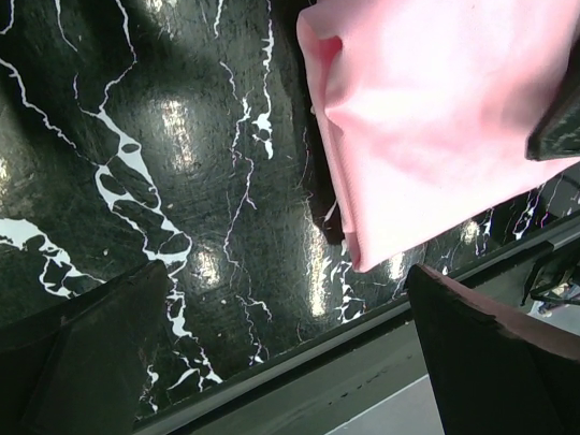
> What distance separates the point at <557, 120> from the camera? Report lengths in centimeters.
22
> Determine whether the point at <241, 266> or the point at <19, 309> is closer to the camera.
point at <19, 309>
> Find the distance between the point at <222, 147> and the camera. Report lengths in centimeters.
21
> Could you estimate how far the point at <520, 373> is from the camera? Report lengths in centimeters.
8
> Can you estimate how far the point at <235, 164> is from the point at <557, 120>? Report lengths in centimeters.
17
